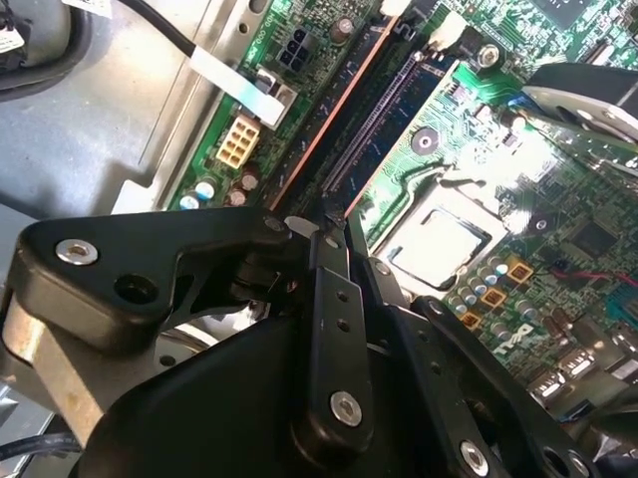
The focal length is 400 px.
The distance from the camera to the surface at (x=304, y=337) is 8.0 cm.
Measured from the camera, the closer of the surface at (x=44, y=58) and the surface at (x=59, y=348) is the surface at (x=59, y=348).
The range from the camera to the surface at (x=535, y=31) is 14.9 cm.
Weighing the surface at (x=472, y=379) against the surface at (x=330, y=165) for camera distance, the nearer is the surface at (x=472, y=379).
